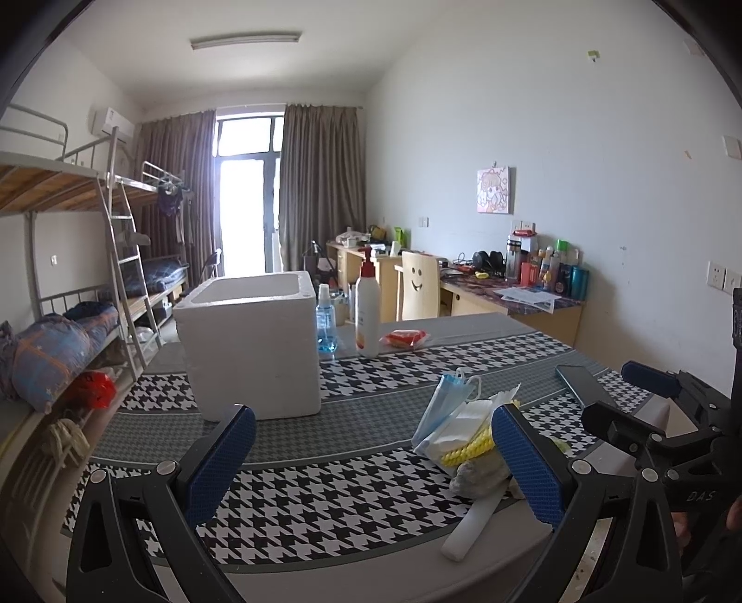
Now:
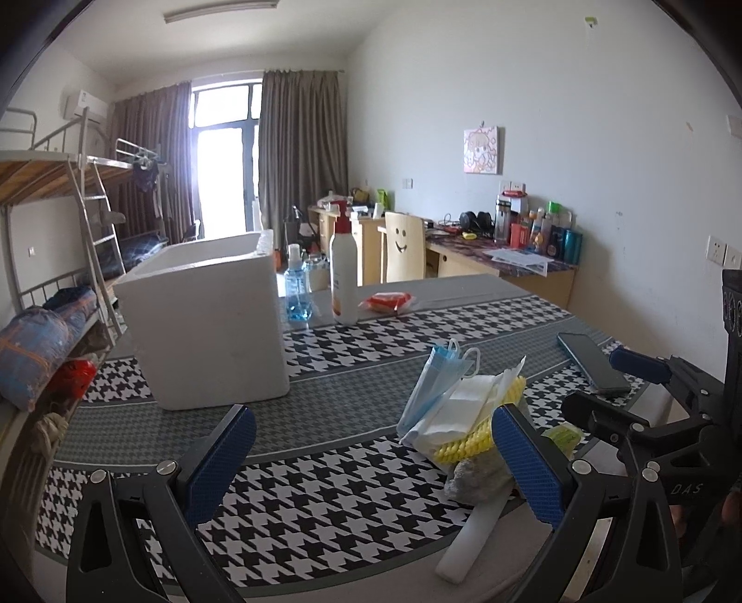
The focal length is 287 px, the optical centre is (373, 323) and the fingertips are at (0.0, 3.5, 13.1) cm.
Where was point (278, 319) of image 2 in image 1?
[316, 351]
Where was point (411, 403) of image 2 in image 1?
[423, 420]
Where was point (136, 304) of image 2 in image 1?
[193, 328]
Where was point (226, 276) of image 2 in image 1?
[275, 312]
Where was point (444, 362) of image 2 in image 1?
[451, 386]
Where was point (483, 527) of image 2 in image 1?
[481, 518]
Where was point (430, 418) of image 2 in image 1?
[439, 432]
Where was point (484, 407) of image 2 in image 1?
[484, 423]
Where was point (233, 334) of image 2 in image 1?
[278, 360]
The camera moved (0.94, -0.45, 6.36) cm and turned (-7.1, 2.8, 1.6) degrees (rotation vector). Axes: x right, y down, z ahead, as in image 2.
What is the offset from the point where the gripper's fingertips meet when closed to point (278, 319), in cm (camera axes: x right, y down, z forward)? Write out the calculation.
In image 1: (316, 351)
Lens distortion: too large to triangulate
Depth by eye ≈ 26.1 cm
Right of the camera ≈ -9.0 cm
Down from the camera ≈ -0.3 cm
From the fingertips = (right, down, depth) - fingertips = (-9.0, -0.3, 26.1) - (0.0, 3.5, 13.1) = (-9.0, -3.8, 13.0) cm
Is that point where the fingertips would close? no
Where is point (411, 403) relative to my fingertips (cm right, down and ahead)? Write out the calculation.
In image 1: (423, 420)
Lens distortion: too large to triangulate
Depth by eye ≈ 24.8 cm
Right of the camera ≈ 3.4 cm
Down from the camera ≈ 7.2 cm
From the fingertips = (right, down, depth) - fingertips = (3.4, 7.2, 24.8) - (0.0, 3.5, 13.1) = (3.4, 3.7, 11.7) cm
Is that point where the fingertips would close? no
